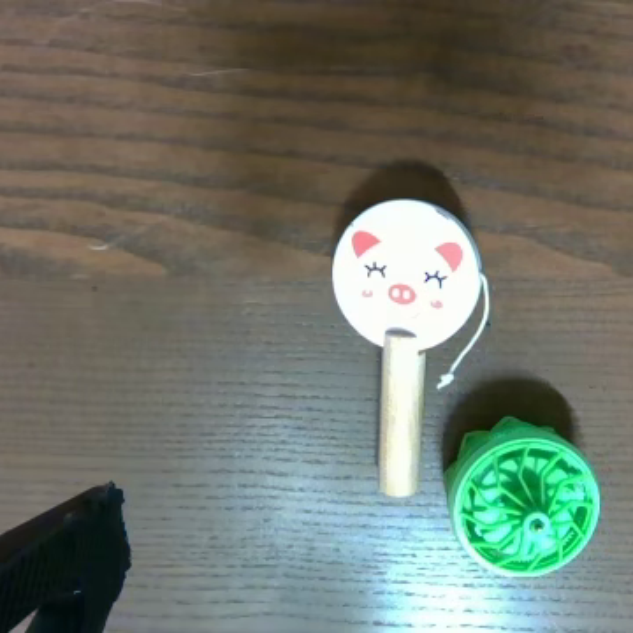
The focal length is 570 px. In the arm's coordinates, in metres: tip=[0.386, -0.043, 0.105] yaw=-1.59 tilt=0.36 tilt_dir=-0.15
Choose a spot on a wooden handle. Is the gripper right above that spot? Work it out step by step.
Wooden handle: pixel (405, 359)
Spot straight below the gripper: (373, 377)
Offset right in the image ≈ 0.010 m
Offset up in the image ≈ 0.010 m
Image right, in the arm's axes = (cos(yaw), sin(yaw)) = (cos(-1.59), sin(-1.59)) = (-0.019, -1.000)
Image up, in the arm's axes = (-sin(yaw), cos(yaw)) = (1.000, -0.019)
Move = offset right × image right + offset up × image up = 0.010 × (-0.019, -1.000) + 0.010 × (1.000, -0.019) = (0.010, -0.010) m
Target = tip + move = (0.386, -0.043) + (0.010, -0.010) = (0.396, -0.053) m
Distance to move = √(0.010² + (-0.010)²) = 0.014 m
Lined up (within 0.02 m)? 0.014 < 0.02, so yes
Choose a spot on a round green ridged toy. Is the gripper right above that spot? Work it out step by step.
Round green ridged toy: pixel (521, 484)
Spot straight below the gripper: (373, 377)
Offset right in the image ≈ 0.049 m
Offset up in the image ≈ -0.031 m
Image right, in the arm's axes = (cos(yaw), sin(yaw)) = (cos(-1.59), sin(-1.59)) = (-0.019, -1.000)
Image up, in the arm's axes = (-sin(yaw), cos(yaw)) = (1.000, -0.019)
Move = offset right × image right + offset up × image up = 0.049 × (-0.019, -1.000) + (-0.031) × (1.000, -0.019) = (-0.032, -0.048) m
Target = tip + move = (0.386, -0.043) + (-0.032, -0.048) = (0.354, -0.091) m
Distance to move = √((-0.032)² + (-0.048)²) = 0.058 m
Lined up (within 0.02 m)? 0.058 ≥ 0.02, so no
